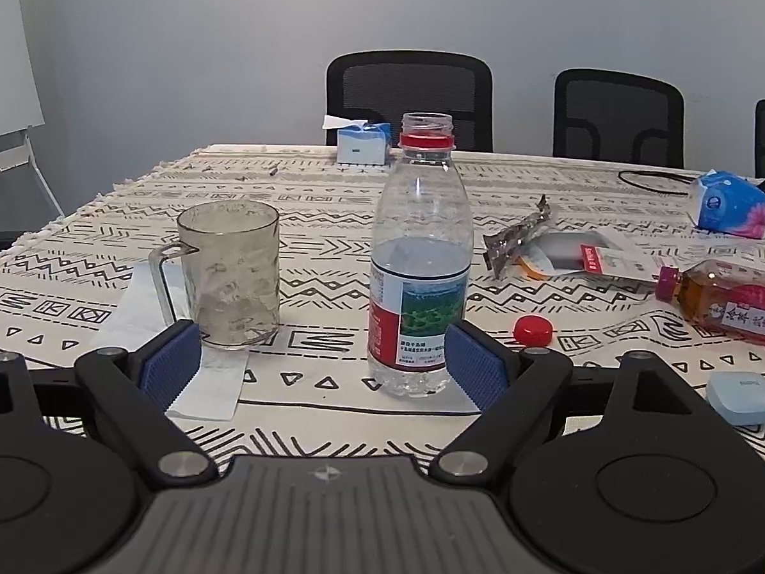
### To guide a person at the camera from the blue tissue pack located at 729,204 to the cup, do I say go right or left?
left

### Suppose the cup and the blue tissue pack were shifted, keeping their distances from the camera, so it looked straight through both. Which would be in front, the blue tissue pack or the cup?
the cup

### In a left-to-right mirrored copy of this picture, which half holds the blue tissue pack: left or right?
left

### Suppose the bottle located at 423,238 is pushed on its right side, camera view. Does it slide toward the cup?
yes

